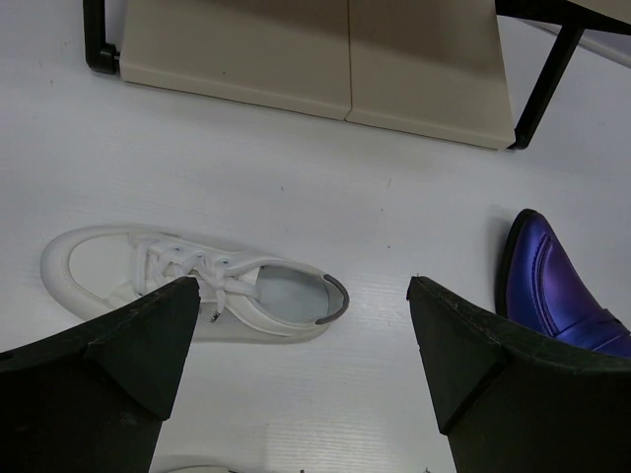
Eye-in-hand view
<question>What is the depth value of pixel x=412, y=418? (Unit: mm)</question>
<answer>The camera is 390 millimetres from pixel x=412, y=418.</answer>
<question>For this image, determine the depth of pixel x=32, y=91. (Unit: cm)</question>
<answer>It's about 34.1 centimetres away.</answer>
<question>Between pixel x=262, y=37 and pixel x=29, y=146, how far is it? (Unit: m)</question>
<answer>Estimated: 0.242 metres.</answer>
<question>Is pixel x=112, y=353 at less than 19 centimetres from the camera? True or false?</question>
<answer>true</answer>
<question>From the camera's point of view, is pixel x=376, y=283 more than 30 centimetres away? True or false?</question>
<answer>true</answer>
